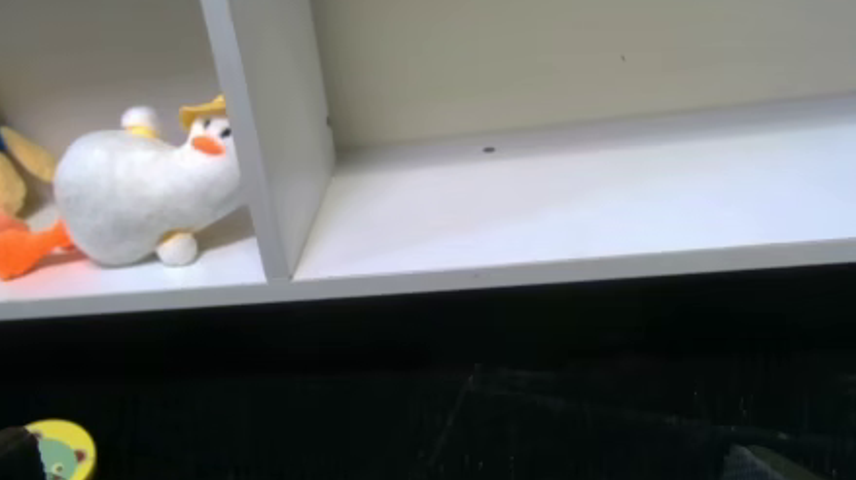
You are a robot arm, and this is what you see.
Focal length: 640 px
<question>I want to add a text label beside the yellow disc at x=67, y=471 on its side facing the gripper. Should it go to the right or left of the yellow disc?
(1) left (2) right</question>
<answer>2</answer>
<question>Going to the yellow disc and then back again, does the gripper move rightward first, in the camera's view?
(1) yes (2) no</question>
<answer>2</answer>
